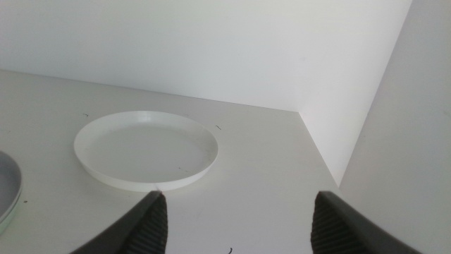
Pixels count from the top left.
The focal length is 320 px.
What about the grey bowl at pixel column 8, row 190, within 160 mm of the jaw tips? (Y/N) N
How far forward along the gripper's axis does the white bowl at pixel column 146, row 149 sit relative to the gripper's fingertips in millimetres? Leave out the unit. 306
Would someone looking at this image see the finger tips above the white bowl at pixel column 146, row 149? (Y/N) N
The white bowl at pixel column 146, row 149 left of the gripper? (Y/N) Y
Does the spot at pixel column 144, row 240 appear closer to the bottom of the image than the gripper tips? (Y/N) Y
